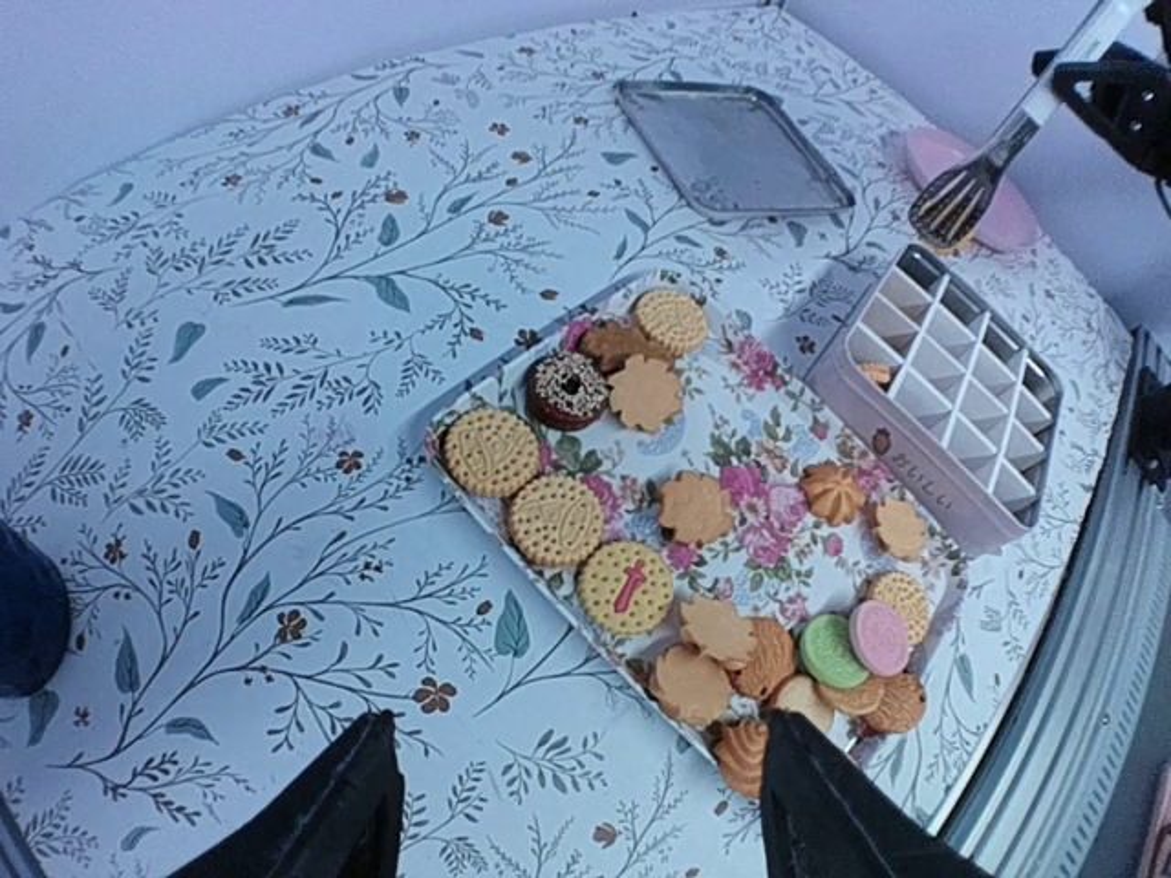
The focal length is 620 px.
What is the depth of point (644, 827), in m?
0.255
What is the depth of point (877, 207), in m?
0.538
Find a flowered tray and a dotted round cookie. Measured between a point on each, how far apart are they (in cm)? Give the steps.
Flowered tray: pixel (751, 428), depth ~ 37.1 cm
Dotted round cookie: pixel (489, 447), depth ~ 31.5 cm
Gap across the image ~ 15.0 cm
Depth gap = 37.1 - 31.5 = 5.6 cm
Straight-line distance = sqrt(gap across the image**2 + depth gap**2) = sqrt(15.0**2 + 5.6**2) = 16.0 cm
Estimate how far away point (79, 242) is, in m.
0.330
